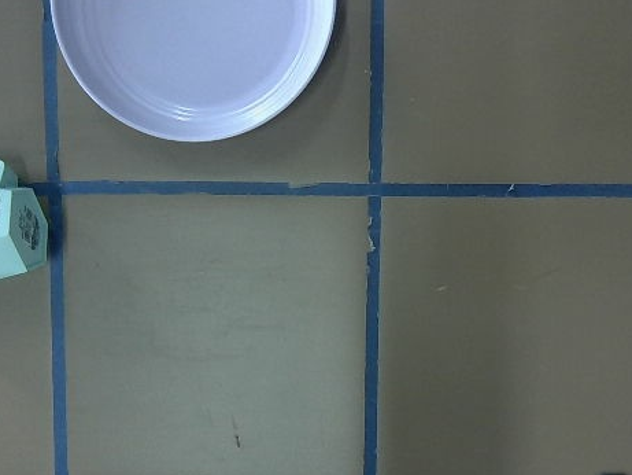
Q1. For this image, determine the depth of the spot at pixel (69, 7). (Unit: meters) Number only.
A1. 0.466

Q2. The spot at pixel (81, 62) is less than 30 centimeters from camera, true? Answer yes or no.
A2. no

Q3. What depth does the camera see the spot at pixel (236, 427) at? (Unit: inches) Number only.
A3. 19.4

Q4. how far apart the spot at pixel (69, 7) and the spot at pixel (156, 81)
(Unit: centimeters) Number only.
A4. 7.7

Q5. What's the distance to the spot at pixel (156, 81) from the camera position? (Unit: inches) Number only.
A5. 18.8

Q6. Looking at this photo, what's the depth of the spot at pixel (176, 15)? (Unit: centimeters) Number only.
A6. 47.6

